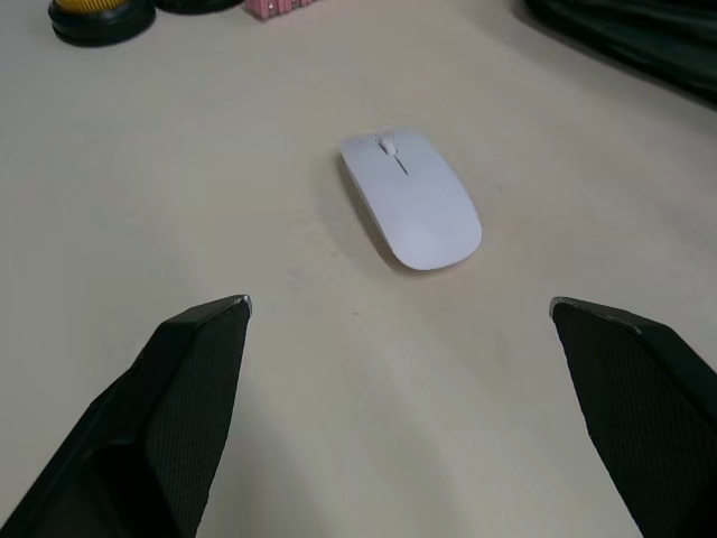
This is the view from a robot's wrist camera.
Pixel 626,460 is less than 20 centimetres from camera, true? Yep.
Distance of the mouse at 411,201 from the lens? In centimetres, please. Around 24.8 centimetres.
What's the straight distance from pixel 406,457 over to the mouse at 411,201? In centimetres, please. Around 13.6 centimetres.
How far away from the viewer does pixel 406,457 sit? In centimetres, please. Around 16.8 centimetres.
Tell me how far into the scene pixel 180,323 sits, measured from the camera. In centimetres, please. Around 7.5 centimetres.
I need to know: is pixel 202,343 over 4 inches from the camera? Nope.
